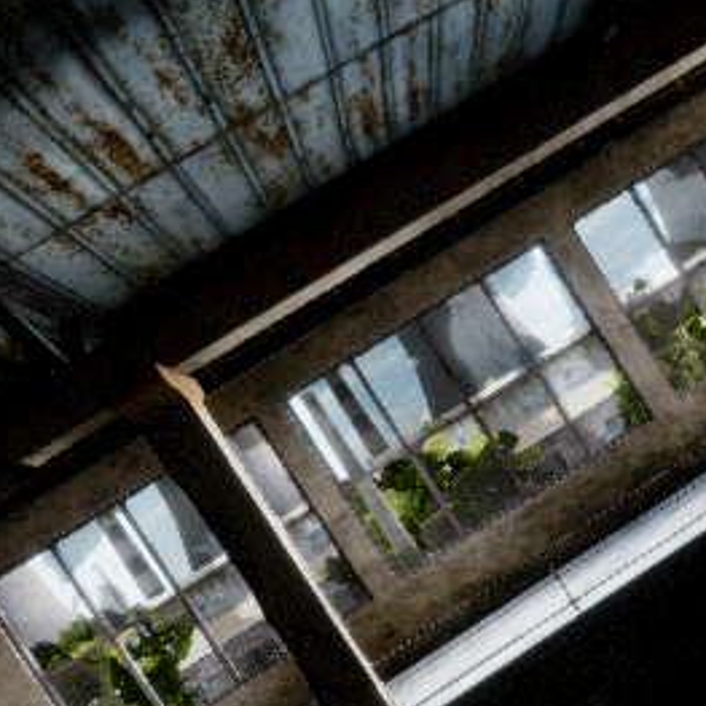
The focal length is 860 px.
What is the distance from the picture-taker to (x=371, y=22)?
8.18 metres

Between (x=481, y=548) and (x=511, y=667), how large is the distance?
8.70 ft

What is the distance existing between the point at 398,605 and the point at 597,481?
9.33ft

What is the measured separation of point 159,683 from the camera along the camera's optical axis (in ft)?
77.6

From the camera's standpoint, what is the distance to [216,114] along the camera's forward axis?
26.8ft

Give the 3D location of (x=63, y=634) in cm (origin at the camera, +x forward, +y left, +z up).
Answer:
(2781, 878, -897)

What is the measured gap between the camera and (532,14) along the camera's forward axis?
385 inches

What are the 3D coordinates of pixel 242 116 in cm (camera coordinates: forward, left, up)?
(846, 89, 207)

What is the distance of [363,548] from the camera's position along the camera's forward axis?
33.4ft

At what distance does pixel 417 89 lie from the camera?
32.5ft

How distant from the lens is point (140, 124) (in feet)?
25.3

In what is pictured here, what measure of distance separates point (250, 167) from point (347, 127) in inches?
46.4

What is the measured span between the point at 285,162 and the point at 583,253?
3.66 metres

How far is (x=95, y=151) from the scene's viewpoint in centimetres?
772

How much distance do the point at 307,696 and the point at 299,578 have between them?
3.55 m

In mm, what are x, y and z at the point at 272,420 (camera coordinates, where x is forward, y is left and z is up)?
(10497, 867, -861)

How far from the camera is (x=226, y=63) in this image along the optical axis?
7.57 metres
